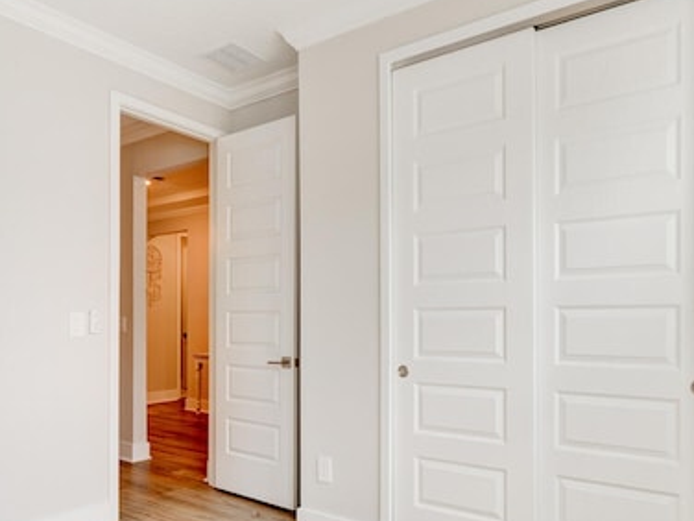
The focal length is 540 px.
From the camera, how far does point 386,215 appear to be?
8.66ft

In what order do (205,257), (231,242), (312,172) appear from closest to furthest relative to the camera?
(312,172) → (231,242) → (205,257)

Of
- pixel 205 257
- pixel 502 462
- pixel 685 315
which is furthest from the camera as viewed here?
pixel 205 257

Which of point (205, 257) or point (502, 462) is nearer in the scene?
point (502, 462)

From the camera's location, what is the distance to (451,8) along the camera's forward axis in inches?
100

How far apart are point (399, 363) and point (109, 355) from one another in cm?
166

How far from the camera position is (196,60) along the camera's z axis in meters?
3.42

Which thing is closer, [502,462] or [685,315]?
[685,315]

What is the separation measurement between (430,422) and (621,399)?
84 cm

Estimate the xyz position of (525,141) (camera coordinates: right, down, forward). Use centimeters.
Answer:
(75, -49, 228)

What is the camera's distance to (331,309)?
2841mm

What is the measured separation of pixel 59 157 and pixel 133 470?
2412mm

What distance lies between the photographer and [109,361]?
3.06 m

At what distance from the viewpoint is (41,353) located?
2776 mm

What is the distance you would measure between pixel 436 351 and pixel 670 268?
1.02 m

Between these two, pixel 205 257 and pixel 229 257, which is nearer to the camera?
pixel 229 257

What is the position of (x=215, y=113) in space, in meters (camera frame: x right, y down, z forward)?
(-0.88, -0.97, 3.79)

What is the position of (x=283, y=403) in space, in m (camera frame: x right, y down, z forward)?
(-0.38, 0.87, 3.20)

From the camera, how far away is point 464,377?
7.78 ft

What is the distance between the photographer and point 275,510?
316cm

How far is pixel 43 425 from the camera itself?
2746 millimetres

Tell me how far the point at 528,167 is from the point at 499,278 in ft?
1.55

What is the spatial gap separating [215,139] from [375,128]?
1446 millimetres
